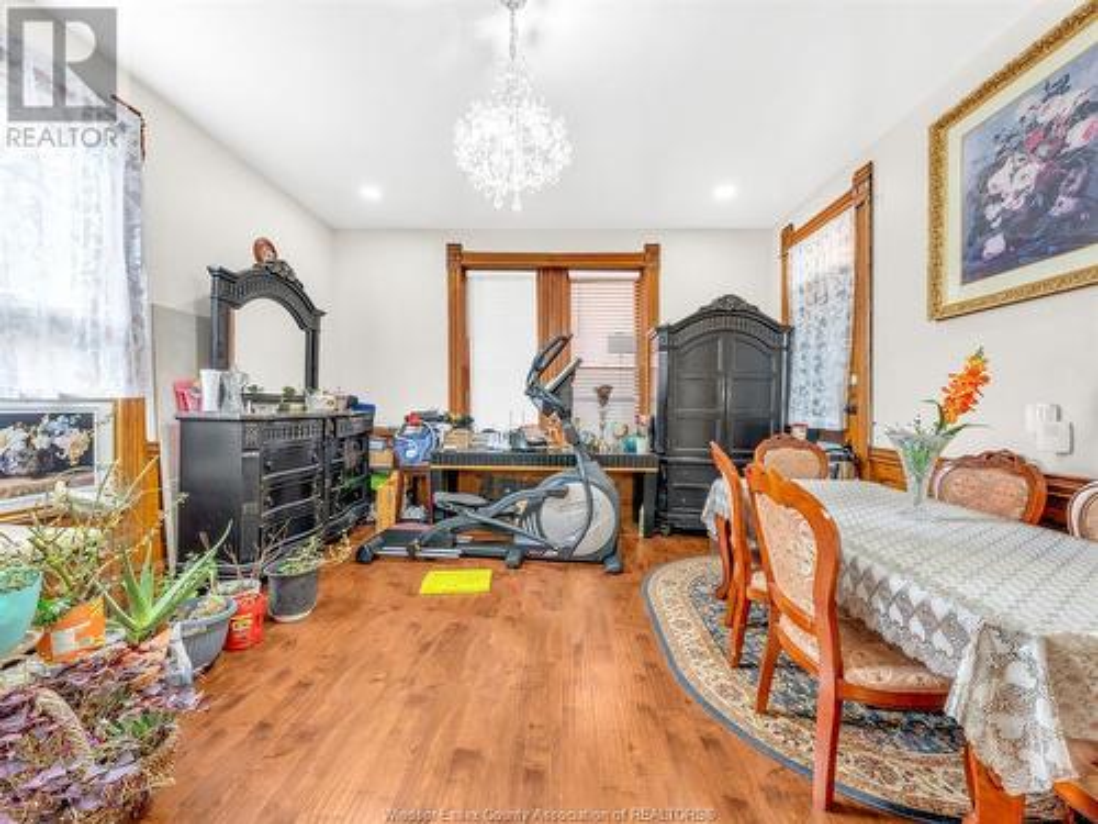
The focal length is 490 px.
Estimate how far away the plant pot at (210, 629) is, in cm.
195.8
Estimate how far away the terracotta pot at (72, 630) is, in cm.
152.5
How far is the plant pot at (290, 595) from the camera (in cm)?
245.5
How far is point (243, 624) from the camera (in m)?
2.19
